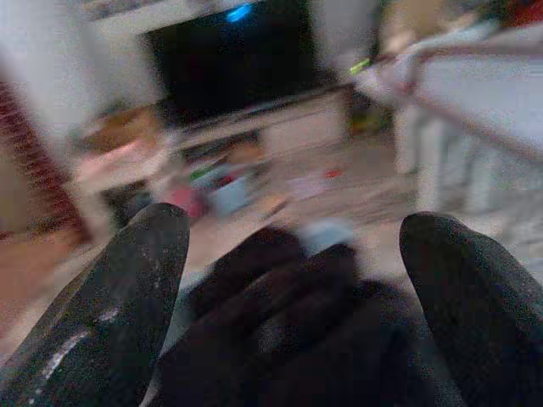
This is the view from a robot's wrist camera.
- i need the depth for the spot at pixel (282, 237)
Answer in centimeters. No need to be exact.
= 47
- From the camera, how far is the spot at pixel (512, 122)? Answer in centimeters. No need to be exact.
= 39
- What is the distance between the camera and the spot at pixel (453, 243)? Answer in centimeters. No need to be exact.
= 8
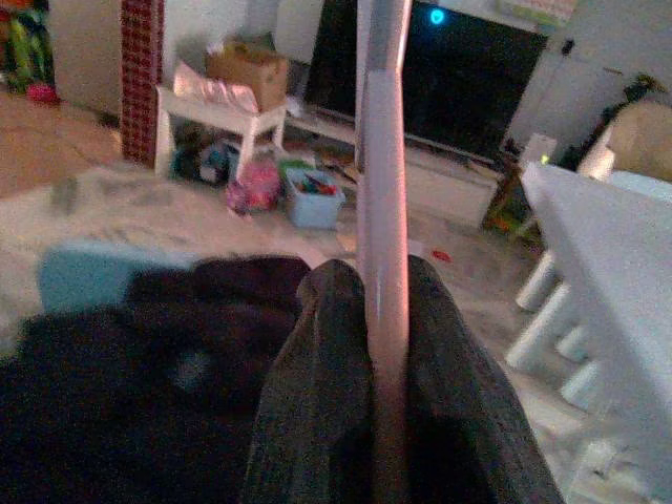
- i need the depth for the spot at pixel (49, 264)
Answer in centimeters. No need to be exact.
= 41
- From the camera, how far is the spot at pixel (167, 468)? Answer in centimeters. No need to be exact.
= 21
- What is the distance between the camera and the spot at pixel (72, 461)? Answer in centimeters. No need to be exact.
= 22
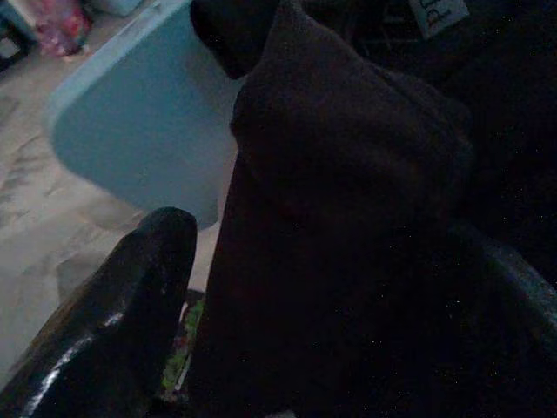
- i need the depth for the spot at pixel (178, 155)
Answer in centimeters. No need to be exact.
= 28
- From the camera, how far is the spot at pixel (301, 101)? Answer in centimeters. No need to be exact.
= 9
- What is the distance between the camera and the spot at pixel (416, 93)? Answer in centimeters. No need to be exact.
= 9
